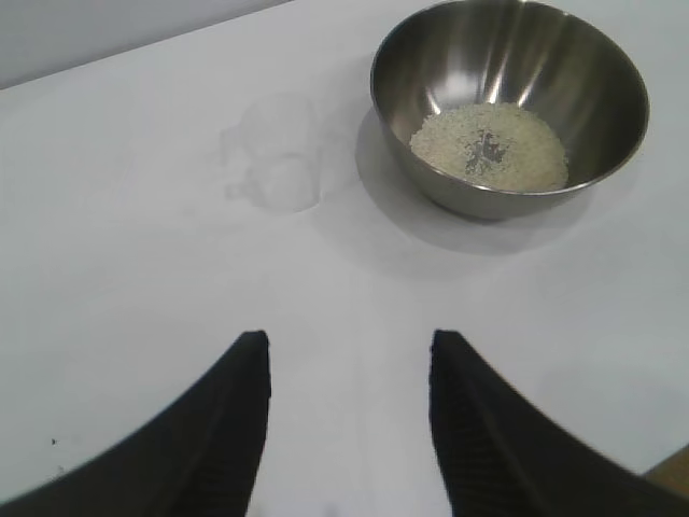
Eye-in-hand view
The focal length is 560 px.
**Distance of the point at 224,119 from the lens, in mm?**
514 millimeters

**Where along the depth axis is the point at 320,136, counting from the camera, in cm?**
50.6 centimeters

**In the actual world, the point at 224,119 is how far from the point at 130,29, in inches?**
6.4 inches

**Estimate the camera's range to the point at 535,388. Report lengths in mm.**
395 millimeters

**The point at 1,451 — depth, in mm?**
363 millimeters

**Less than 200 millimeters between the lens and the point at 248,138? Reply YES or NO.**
NO

